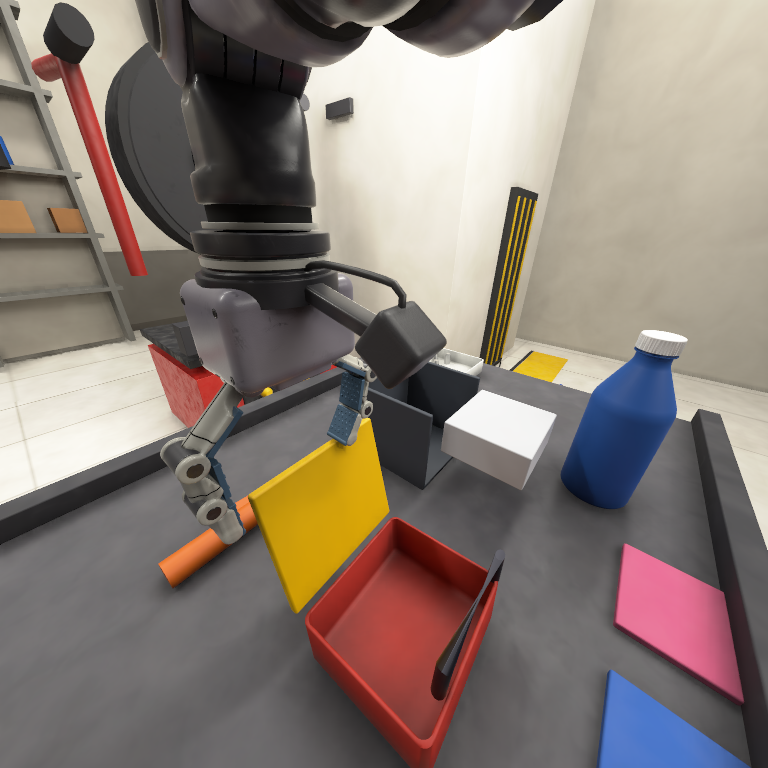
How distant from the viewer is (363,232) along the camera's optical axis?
2.070 meters

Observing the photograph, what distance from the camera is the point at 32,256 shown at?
2.528 meters

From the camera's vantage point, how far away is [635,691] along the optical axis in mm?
224

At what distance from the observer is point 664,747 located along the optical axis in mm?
200

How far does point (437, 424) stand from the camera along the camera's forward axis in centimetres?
52.0

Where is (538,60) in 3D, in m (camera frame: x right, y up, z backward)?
(0.908, 1.901, -1.749)

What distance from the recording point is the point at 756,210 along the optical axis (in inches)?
86.34

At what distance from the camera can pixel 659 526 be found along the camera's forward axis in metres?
0.361

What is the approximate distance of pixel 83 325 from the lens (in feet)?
9.505

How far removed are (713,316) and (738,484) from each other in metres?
3.226

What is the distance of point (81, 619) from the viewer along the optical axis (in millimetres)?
263

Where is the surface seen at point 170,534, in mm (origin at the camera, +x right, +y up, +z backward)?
(-241, -170, -337)

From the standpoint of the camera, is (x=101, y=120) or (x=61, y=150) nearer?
(x=61, y=150)

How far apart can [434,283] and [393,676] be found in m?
1.866

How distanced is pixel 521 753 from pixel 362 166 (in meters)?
2.370

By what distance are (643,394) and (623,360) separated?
345.0cm

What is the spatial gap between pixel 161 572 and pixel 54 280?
3.777 metres

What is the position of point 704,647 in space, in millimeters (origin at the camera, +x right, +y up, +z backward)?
(268, -220, -249)

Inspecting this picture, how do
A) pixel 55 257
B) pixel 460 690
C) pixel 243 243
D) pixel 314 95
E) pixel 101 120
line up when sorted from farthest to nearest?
pixel 101 120 → pixel 55 257 → pixel 314 95 → pixel 460 690 → pixel 243 243

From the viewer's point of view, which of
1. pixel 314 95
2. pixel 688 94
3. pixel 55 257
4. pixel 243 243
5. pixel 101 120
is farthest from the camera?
pixel 101 120

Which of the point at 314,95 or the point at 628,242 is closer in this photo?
the point at 314,95

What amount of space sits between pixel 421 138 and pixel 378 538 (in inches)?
78.66

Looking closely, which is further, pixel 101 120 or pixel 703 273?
pixel 101 120
